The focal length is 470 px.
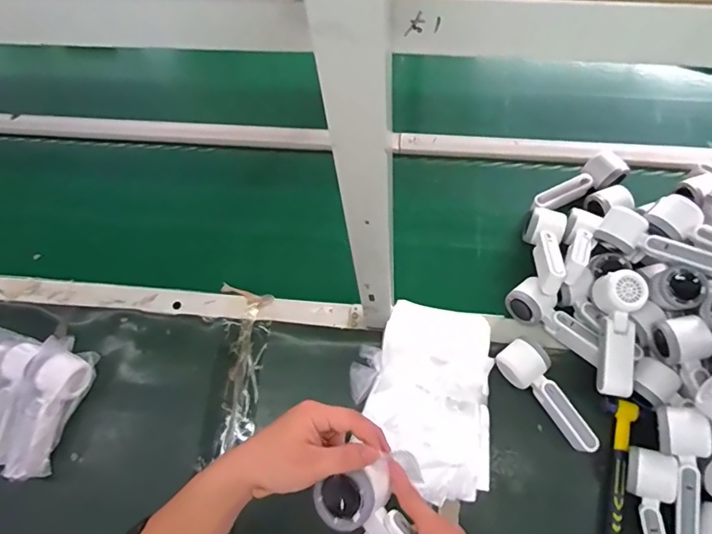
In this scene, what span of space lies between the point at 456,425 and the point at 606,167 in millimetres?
488

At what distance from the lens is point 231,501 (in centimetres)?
39.8

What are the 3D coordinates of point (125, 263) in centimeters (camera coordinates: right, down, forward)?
(-42.7, -0.7, 89.2)

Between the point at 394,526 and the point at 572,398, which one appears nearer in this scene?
the point at 394,526

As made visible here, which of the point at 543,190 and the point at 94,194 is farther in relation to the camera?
the point at 94,194

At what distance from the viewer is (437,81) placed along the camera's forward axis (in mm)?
1035

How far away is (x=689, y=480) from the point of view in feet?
1.85

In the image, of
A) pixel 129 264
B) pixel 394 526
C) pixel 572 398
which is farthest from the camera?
pixel 129 264

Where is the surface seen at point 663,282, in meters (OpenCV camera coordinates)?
(0.419, 0.021, 0.632)

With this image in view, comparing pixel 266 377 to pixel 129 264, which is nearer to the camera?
pixel 266 377

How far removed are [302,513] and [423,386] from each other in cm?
23.5

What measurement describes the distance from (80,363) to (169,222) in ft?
0.97

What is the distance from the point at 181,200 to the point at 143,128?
169mm

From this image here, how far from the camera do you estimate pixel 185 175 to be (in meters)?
0.90

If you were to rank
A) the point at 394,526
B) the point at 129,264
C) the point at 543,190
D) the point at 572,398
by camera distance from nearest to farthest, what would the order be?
the point at 394,526, the point at 572,398, the point at 543,190, the point at 129,264

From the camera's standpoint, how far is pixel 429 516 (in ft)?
1.35

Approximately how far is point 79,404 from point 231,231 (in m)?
0.36

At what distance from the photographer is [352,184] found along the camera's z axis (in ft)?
1.23

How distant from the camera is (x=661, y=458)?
1.913 ft

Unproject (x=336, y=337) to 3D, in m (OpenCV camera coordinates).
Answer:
(-0.029, 0.107, 0.720)

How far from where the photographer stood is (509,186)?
0.82 m

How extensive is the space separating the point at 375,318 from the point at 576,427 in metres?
0.30

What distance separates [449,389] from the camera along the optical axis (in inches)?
24.91
